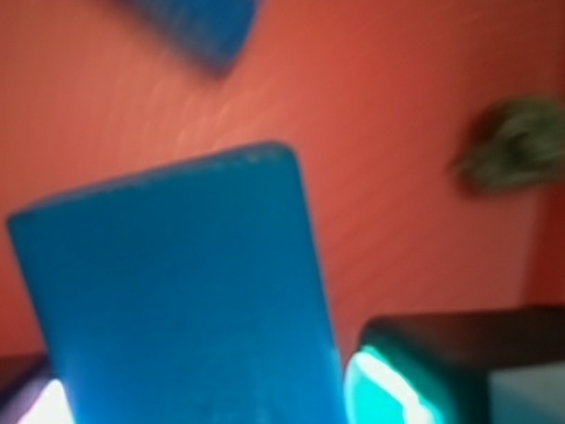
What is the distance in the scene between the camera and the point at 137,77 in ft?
0.500

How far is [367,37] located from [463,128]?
0.162 ft

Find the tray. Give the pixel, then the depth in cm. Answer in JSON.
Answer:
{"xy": [407, 51], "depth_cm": 17.7}

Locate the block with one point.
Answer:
(190,357)

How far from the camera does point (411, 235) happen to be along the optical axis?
17.5cm

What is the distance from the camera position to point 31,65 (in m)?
0.144

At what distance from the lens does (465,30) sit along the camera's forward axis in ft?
0.597

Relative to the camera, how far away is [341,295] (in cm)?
16.7

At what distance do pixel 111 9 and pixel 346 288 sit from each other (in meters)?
0.127

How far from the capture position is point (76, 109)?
147 millimetres

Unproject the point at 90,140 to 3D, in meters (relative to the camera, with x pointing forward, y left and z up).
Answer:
(0.148, 0.064, 0.024)

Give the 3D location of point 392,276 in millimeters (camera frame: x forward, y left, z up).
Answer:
(173, -40, -23)

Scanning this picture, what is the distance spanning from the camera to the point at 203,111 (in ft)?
0.517

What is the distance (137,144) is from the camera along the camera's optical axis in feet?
0.499

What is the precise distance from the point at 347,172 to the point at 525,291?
0.275ft

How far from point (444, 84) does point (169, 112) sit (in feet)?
0.335
